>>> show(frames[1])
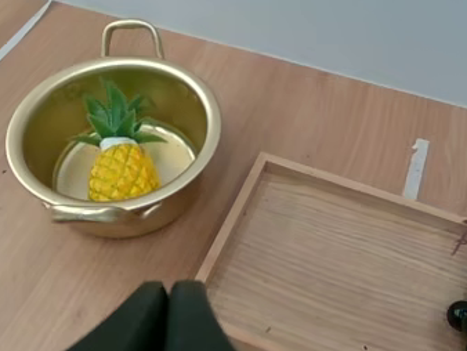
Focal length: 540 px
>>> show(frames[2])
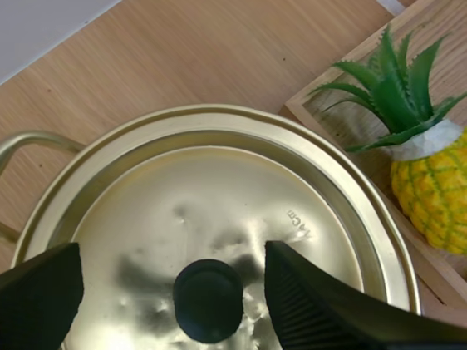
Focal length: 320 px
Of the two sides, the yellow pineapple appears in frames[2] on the right.
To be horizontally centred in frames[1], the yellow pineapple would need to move right.
